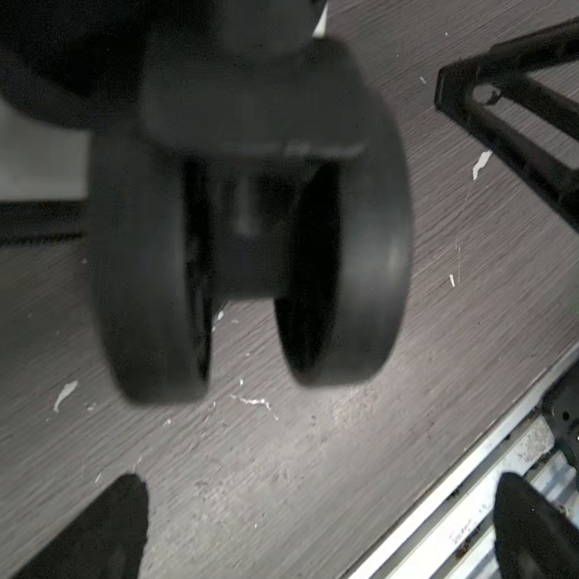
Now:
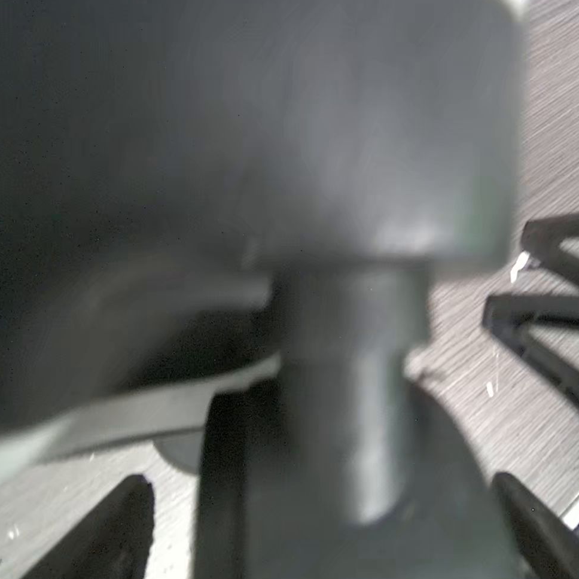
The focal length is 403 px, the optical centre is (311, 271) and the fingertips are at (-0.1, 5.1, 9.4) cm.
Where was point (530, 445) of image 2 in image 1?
[490, 334]
